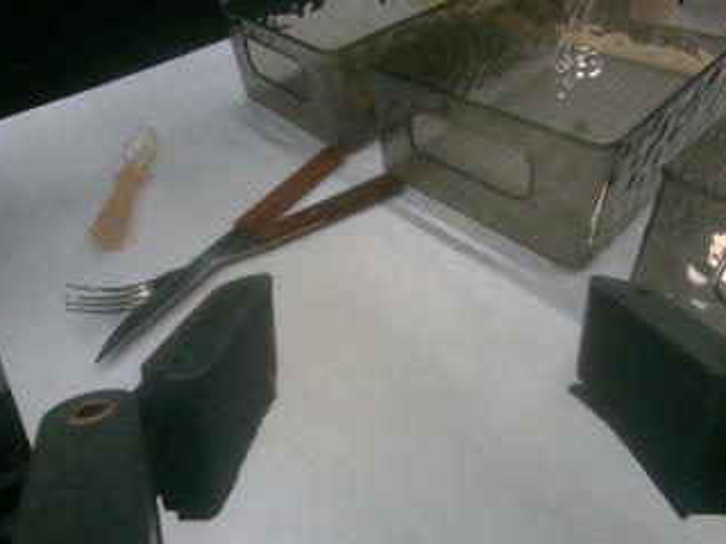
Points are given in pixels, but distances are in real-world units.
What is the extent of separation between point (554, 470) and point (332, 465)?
0.087 metres

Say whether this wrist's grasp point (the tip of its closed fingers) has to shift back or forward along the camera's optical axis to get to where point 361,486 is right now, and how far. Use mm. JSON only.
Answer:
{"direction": "forward", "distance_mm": 81}

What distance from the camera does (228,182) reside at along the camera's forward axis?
1.166ft

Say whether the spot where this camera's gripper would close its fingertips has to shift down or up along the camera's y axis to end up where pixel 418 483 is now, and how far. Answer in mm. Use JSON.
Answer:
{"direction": "down", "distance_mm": 76}

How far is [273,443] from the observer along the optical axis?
210 mm

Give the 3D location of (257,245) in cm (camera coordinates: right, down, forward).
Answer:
(-6.2, -1.5, 29.4)

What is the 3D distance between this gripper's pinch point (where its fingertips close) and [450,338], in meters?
0.131

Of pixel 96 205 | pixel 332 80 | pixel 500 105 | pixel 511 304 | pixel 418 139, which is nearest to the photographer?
pixel 511 304

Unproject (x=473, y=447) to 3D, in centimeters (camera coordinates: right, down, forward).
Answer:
(4.5, 7.1, 19.7)

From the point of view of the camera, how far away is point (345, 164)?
35.4cm

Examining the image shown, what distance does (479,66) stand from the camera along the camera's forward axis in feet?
1.166

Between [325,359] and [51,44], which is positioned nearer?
[325,359]

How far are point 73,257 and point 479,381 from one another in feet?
0.852

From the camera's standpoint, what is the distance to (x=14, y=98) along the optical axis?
1.079 meters

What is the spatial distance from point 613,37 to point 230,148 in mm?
337

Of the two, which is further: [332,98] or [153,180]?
[153,180]

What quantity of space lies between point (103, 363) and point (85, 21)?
1092 mm

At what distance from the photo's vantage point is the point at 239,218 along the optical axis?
0.996ft

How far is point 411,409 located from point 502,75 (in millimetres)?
283

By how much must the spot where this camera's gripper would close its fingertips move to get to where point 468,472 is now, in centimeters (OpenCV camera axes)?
(2.8, 7.2, 7.9)

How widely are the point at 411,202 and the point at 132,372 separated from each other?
185mm

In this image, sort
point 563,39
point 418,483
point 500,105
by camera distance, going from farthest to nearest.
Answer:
point 563,39 → point 500,105 → point 418,483

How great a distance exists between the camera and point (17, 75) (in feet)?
3.468

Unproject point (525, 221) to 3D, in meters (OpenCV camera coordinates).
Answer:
(0.086, -0.027, 0.258)

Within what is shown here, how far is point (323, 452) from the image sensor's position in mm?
205

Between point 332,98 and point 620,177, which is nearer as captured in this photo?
point 620,177

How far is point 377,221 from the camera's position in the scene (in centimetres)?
30.5
